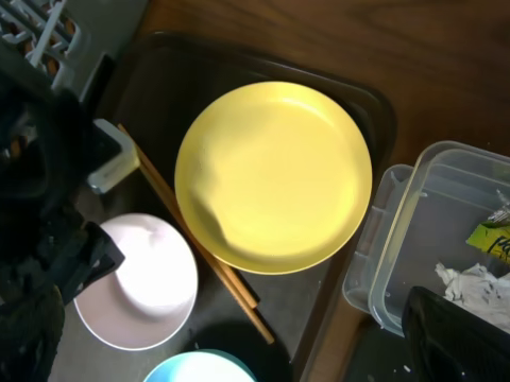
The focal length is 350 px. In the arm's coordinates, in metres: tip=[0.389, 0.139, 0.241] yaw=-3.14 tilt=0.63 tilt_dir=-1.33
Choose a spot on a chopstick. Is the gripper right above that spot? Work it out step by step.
Chopstick: pixel (244, 298)
Spot straight below the gripper: (271, 271)
Error right in the image ≈ -0.026 m
Error up in the image ≈ -0.027 m
Image right, in the arm's axes = (cos(yaw), sin(yaw)) = (cos(-3.14), sin(-3.14)) = (-1.000, -0.002)
Image up, in the arm's axes = (-sin(yaw), cos(yaw)) = (0.002, -1.000)
Move = error right × image right + error up × image up = -0.026 × (-1.000, -0.002) + (-0.027) × (0.002, -1.000) = (0.026, 0.027) m
Goal = tip + move = (0.389, 0.139) + (0.026, 0.027) = (0.415, 0.166) m
Length of the move = √(0.026² + 0.027²) = 0.037 m
Lined up (within 0.02 m)? 0.037 ≥ 0.02, so no
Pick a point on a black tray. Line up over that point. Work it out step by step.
Black tray: pixel (179, 69)
Spot straight below the gripper: (271, 271)
Error right in the image ≈ -0.101 m
Error up in the image ≈ 0.216 m
Image right, in the arm's axes = (cos(yaw), sin(yaw)) = (cos(-3.14), sin(-3.14)) = (-1.000, -0.002)
Image up, in the arm's axes = (-sin(yaw), cos(yaw)) = (0.002, -1.000)
Move = error right × image right + error up × image up = -0.101 × (-1.000, -0.002) + 0.216 × (0.002, -1.000) = (0.101, -0.216) m
Goal = tip + move = (0.389, 0.139) + (0.101, -0.216) = (0.490, -0.077) m
Length of the move = √(0.101² + (-0.216)²) = 0.238 m
Lined up already (within 0.02 m)? 0.238 ≥ 0.02, so no
